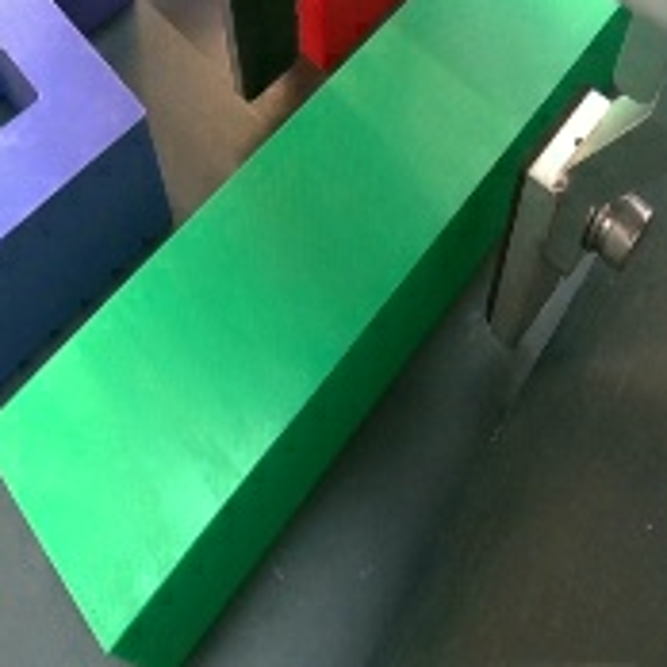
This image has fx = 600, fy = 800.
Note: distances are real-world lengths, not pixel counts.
The distance from the spot at pixel [504, 573] to the spot at pixel [193, 622] is 57 millimeters.
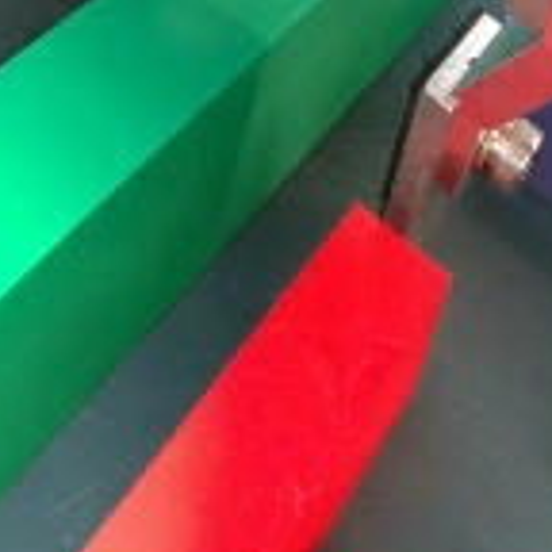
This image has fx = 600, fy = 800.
The distance from the spot at pixel [109, 266] to the spot at pixel [24, 435] is 29 millimeters.
